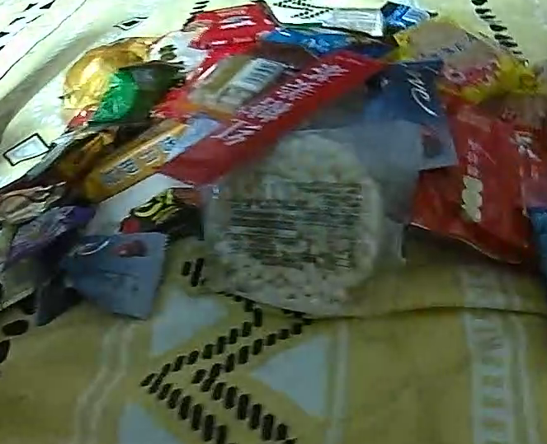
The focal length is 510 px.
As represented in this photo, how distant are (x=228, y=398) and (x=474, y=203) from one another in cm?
13.8

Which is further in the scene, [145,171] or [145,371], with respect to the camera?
[145,171]

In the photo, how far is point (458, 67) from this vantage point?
11.38 inches

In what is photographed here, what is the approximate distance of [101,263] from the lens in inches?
9.72

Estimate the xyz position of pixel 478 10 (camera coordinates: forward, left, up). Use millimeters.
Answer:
(480, -229, 236)

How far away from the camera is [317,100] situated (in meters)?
0.229

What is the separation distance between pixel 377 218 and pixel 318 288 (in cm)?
4.0

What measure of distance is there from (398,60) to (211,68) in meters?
0.105

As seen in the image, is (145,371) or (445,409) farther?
(145,371)

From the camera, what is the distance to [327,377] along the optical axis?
0.636 feet

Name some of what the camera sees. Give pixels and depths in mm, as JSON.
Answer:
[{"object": "round white rice cake packet", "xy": [296, 214], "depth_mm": 215}]

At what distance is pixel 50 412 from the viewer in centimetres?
19.3

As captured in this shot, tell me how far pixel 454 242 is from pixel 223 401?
0.433 feet

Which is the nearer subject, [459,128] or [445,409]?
[445,409]

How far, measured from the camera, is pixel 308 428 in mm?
176

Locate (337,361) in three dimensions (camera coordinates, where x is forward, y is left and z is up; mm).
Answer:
(200, -27, -55)

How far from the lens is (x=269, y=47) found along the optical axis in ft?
0.932

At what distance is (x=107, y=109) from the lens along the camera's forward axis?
308mm
